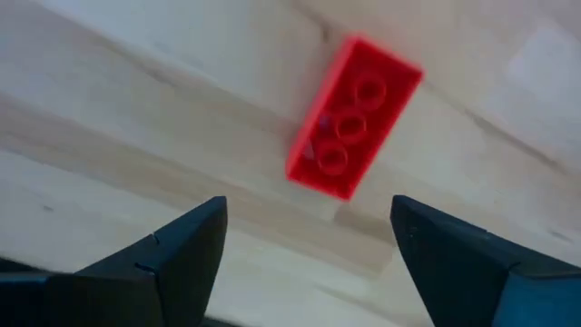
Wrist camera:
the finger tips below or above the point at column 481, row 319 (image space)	Above
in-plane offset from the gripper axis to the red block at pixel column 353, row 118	Right by 1.6 cm, then up by 2.9 cm
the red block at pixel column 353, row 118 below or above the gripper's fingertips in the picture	Above
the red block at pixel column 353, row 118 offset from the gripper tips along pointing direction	2.7 cm
